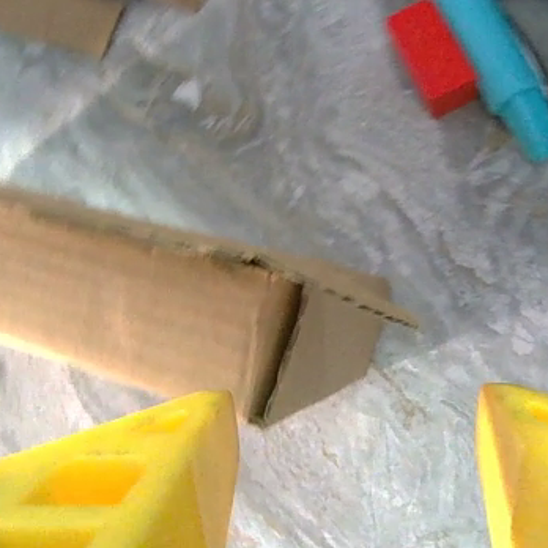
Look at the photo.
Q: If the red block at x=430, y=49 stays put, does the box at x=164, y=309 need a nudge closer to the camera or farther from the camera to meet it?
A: Farther
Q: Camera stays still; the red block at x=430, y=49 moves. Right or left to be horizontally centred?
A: Left
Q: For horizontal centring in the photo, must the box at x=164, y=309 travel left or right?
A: Right
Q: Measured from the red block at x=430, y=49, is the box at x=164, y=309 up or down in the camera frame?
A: Down
